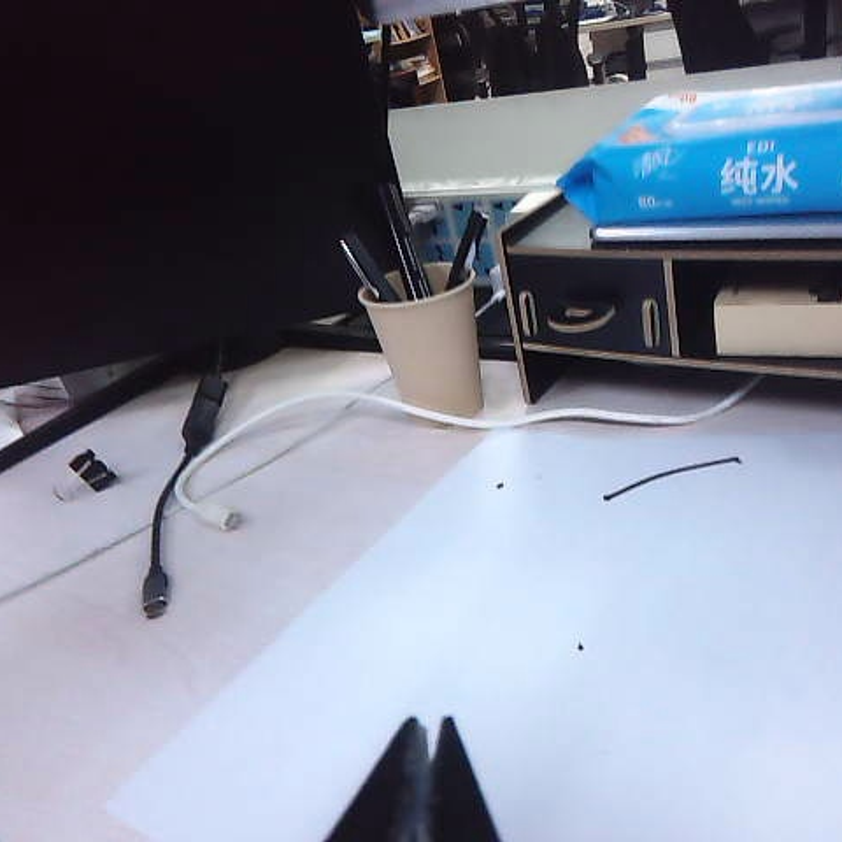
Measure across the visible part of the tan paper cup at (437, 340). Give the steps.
Physical span: about 6.1 cm
Opposite edges: (381, 345), (476, 337)
Apparent span = sqrt((476 - 381)^2 + (345 - 337)^2) = 95 px
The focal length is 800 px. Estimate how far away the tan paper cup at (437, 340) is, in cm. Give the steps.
Distance = focal length * physical span / apparent span = 800 * 6.1 / 95 = 51.4 cm
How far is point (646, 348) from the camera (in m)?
0.471
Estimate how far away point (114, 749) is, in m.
0.330
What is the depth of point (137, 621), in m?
0.403
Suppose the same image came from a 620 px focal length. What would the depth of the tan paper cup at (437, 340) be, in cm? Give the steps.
Distance = focal length * physical span / apparent span = 620 * 6.1 / 95 = 39.8 cm
